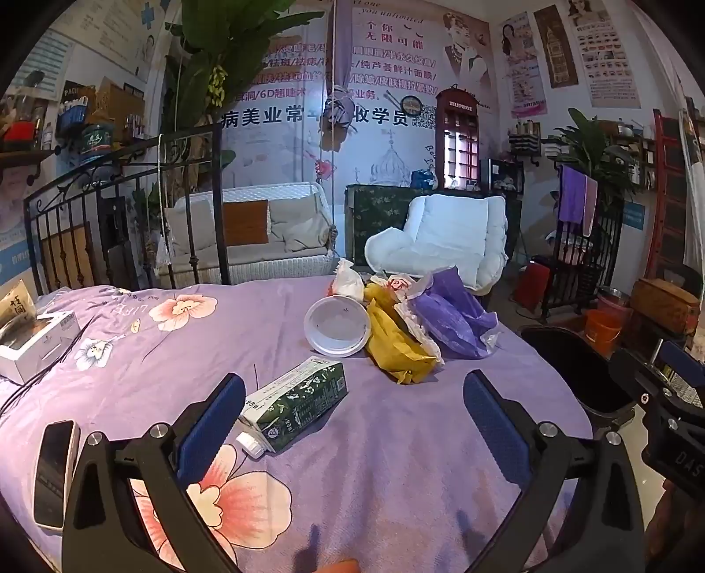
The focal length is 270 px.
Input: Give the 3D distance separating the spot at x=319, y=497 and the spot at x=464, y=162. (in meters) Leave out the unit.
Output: 3.21
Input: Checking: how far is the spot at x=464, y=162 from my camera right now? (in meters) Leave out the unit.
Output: 2.60
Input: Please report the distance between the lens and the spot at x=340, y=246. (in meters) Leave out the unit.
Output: 2.73
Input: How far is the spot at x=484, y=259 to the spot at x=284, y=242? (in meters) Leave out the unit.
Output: 1.21
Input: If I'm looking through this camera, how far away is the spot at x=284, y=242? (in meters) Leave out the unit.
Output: 1.69
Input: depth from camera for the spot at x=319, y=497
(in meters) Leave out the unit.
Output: 0.18
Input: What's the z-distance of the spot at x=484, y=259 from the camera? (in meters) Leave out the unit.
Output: 1.26
